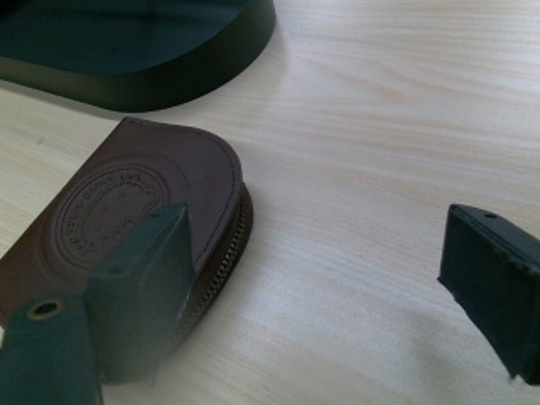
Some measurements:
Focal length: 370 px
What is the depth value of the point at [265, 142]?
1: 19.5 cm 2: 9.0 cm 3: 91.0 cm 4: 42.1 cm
1: 19.5 cm
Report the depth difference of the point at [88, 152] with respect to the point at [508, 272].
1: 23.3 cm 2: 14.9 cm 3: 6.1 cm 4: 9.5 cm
2: 14.9 cm
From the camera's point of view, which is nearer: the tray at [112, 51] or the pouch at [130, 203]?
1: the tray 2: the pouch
2: the pouch
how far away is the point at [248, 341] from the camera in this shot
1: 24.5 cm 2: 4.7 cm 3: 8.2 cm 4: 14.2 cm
4: 14.2 cm
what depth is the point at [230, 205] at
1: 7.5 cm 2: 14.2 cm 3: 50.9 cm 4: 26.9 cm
2: 14.2 cm
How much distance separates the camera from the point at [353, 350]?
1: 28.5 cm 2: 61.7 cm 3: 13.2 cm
3: 13.2 cm
